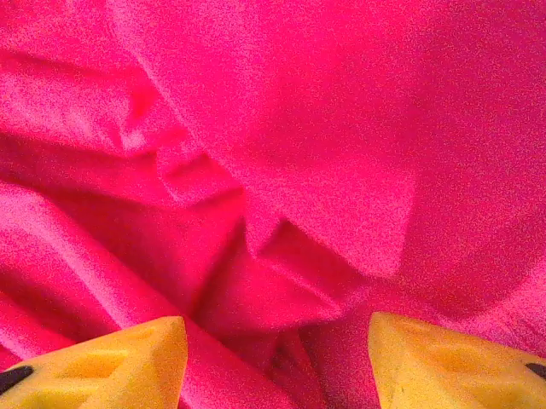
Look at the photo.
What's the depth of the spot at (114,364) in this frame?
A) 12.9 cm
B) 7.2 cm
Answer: B
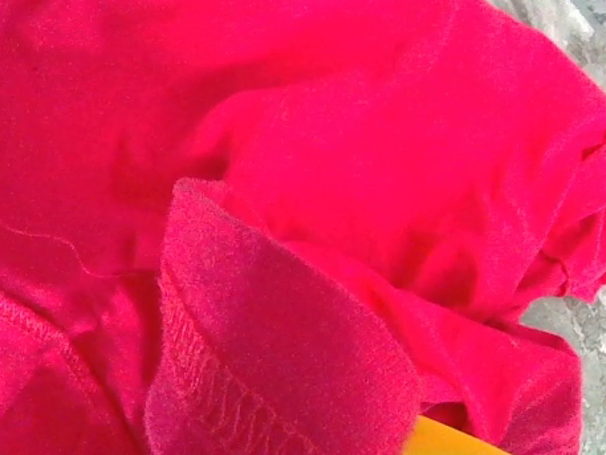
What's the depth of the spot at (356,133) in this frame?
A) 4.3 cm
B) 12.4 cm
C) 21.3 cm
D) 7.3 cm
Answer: C
